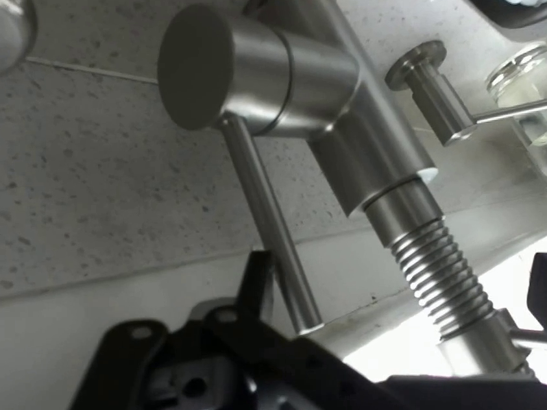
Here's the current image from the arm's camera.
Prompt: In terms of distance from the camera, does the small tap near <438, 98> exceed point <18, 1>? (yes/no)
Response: Yes

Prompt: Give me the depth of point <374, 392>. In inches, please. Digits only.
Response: 3.1

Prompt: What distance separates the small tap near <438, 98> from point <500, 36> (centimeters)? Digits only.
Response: 10.9

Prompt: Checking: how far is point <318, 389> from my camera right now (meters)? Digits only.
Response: 0.082

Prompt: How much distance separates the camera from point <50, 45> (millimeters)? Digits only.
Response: 211

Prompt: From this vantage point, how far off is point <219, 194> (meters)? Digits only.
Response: 0.247

